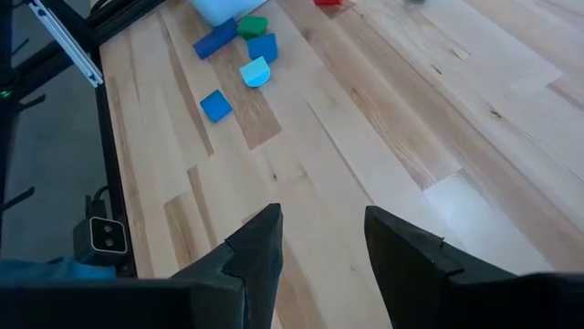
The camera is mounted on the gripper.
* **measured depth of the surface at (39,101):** 85.2 in.
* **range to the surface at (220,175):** 14.2 in.
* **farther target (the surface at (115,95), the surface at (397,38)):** The surface at (115,95).
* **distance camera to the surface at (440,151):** 11.3 in.
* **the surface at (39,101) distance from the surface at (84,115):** 23.9 in.
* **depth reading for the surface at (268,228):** 3.3 in.
